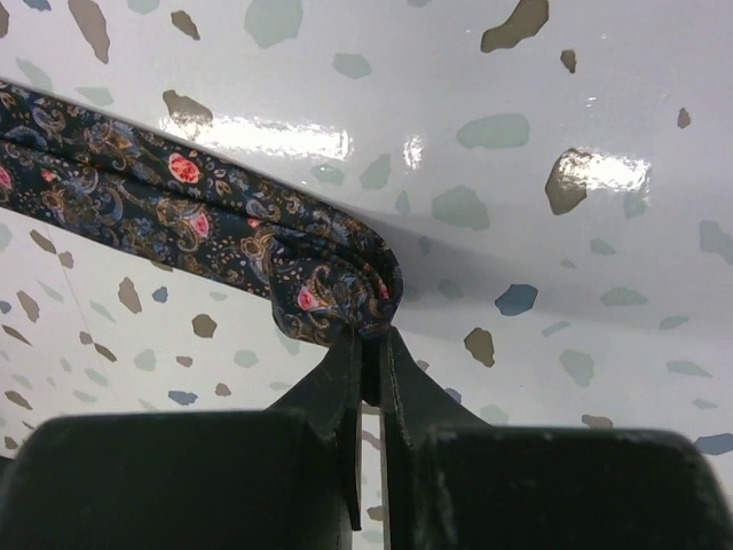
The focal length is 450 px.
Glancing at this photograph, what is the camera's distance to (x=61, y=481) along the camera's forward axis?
0.031 metres

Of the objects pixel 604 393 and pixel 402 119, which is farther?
pixel 604 393

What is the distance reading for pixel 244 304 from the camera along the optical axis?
0.649 feet

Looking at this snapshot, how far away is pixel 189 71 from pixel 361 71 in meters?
0.059

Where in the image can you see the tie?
(338, 288)

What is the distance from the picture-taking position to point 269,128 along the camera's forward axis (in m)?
0.151

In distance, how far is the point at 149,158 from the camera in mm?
165

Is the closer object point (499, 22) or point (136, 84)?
point (499, 22)

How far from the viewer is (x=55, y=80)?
16.2 cm

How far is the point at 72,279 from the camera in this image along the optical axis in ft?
0.714

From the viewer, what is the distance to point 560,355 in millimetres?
170

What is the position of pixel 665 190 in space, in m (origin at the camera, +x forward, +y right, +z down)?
(0.131, 0.085, -0.027)

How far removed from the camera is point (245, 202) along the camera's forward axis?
0.162 m

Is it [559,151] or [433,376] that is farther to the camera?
[433,376]

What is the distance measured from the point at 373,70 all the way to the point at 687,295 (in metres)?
0.123

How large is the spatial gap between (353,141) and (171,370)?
164 millimetres

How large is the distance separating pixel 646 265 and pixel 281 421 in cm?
14.5

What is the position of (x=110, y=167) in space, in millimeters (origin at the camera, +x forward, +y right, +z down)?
(172, -102, -44)
